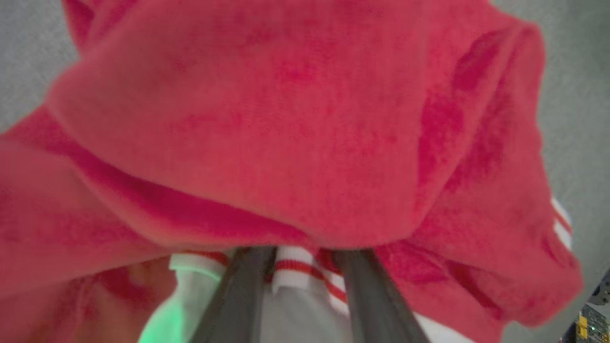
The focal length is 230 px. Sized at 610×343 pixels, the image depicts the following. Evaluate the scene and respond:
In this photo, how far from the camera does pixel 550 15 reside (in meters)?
0.135

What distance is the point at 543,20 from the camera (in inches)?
5.25

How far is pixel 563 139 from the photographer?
0.442 feet

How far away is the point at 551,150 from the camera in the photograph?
13.3cm
